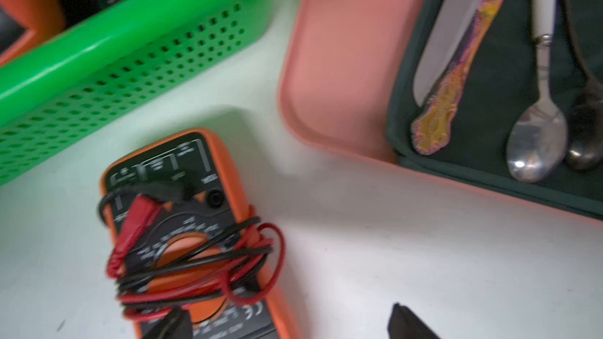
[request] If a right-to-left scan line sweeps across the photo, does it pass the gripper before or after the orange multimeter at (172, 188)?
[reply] before
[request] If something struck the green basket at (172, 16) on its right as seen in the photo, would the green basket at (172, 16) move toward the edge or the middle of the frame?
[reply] the edge
